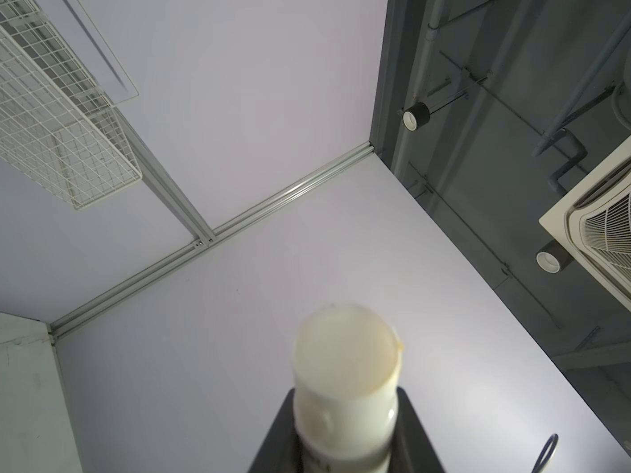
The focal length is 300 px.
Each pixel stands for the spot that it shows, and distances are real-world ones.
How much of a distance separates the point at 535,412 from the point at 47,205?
1.065 metres

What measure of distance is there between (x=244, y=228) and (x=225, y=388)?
0.391m

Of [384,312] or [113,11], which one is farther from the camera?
[384,312]

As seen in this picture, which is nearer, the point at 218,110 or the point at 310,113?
the point at 218,110

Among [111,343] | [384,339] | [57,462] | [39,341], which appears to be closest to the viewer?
[384,339]

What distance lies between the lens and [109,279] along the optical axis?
802 millimetres

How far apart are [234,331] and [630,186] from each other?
183.6 cm

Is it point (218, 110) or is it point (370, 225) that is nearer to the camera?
point (218, 110)

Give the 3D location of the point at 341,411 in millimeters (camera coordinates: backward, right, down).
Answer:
(-62, 6, 34)

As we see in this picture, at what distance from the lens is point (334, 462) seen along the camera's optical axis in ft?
0.227

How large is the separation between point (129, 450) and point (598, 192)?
2.139 m

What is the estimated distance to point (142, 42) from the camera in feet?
1.490

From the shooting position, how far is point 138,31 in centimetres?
44.2

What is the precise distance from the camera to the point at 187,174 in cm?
68.3

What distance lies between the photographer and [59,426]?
0.636 metres

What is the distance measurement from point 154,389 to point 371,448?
2.702ft

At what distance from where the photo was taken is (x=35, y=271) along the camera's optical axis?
66.3cm

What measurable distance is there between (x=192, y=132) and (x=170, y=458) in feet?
2.098

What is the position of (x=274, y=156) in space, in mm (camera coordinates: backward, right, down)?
(-792, -101, -194)

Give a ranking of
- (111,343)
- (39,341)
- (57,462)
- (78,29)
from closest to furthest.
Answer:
1. (78,29)
2. (57,462)
3. (39,341)
4. (111,343)

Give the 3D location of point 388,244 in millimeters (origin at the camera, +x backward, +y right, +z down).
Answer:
(-846, 212, 20)

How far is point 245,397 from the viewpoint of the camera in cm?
71.5

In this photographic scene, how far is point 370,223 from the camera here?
2.881 feet
